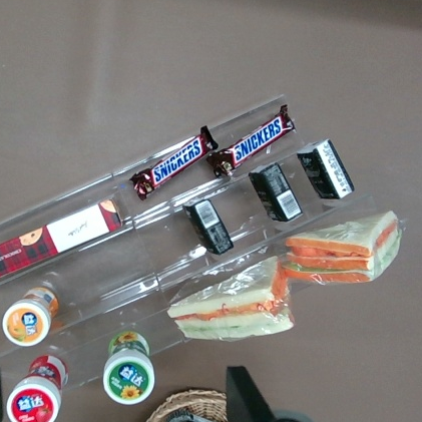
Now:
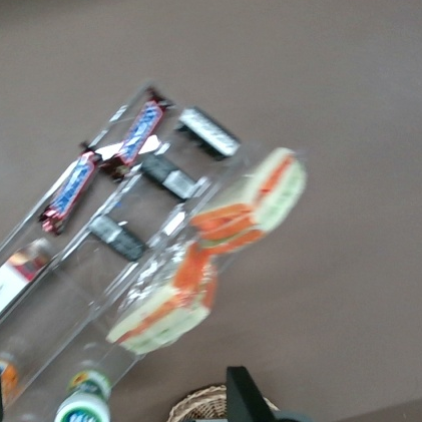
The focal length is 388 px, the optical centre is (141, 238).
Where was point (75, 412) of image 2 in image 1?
[129, 366]
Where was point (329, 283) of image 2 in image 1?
[352, 343]
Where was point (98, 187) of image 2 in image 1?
[194, 172]
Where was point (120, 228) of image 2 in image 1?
[218, 218]
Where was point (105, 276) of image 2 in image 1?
[164, 253]
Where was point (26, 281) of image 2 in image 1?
[107, 229]
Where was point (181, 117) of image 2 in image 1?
[315, 146]
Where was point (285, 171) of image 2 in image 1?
[391, 233]
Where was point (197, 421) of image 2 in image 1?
[194, 416]
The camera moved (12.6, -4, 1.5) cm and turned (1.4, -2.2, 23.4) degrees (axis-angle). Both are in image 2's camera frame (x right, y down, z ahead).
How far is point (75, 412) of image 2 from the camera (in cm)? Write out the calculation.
Same point in image 1: (129, 366)
Lens distortion: small
Corrected for the turn = (129, 366) rotated by (-1.4, 2.2, -23.4) degrees = (198, 368)
Parallax in x = 198 − 75 = 123 px
Pixels from centre = 198 − 141 = 57 px
Depth = (focal length × move right − pixels from centre × move ahead) ÷ parallax = (388 × 12.6 − 57 × 1.5) ÷ 123 = (4888.8 − 85.5) ÷ 123 = 4803.3 ÷ 123 = 39.1 cm
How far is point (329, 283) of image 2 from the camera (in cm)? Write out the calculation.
Same point in image 1: (352, 343)
Lens distortion: small
Corrected for the turn = (352, 343) rotated by (-1.4, 2.2, -23.4) degrees = (400, 257)
Parallax in x = 400 − 329 = 71 px
Pixels from centre = 400 − 141 = 259 px
Depth = (focal length × move right − pixels from centre × move ahead) ÷ parallax = (388 × 12.6 − 259 × 1.5) ÷ 71 = (4888.8 − 388.5) ÷ 71 = 4500.3 ÷ 71 = 63.4 cm
